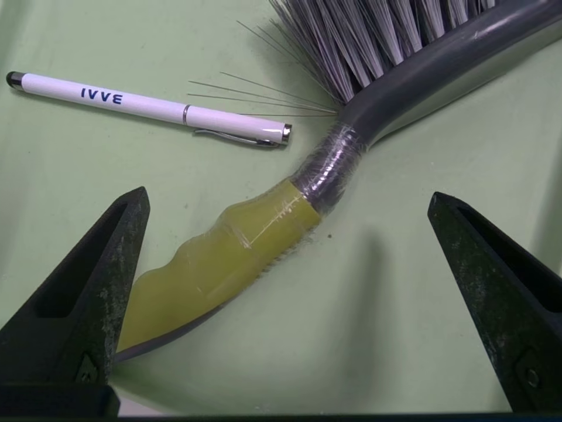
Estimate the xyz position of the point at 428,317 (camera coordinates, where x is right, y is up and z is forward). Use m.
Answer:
(0.060, -0.044, 0.156)

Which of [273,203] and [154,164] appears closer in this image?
[273,203]

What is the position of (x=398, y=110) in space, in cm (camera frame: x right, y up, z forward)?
(4.1, 3.5, 13.3)

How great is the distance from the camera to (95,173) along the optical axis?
0.17 meters

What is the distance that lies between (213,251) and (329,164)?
5.2 cm

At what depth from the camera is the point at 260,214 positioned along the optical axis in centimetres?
13.5

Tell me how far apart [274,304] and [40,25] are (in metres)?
0.18

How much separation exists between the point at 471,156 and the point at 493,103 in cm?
2.5

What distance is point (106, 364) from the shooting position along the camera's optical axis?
0.08 meters

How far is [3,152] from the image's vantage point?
0.578 feet

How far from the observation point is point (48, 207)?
0.17 m

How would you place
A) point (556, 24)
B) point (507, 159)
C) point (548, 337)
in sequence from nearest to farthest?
point (548, 337)
point (556, 24)
point (507, 159)

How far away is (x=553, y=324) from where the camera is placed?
0.07 metres

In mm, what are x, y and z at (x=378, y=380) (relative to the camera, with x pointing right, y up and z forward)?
(40, -69, 154)

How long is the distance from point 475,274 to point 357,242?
0.210 feet

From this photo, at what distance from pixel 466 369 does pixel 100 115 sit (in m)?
0.20

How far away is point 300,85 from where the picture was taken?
17.0cm

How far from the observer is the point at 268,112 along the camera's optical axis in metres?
0.17

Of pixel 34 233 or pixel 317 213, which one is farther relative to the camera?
pixel 34 233

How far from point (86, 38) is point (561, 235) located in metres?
0.23

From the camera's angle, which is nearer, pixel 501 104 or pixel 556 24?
pixel 556 24

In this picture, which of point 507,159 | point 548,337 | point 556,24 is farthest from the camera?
point 507,159

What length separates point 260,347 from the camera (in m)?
0.16
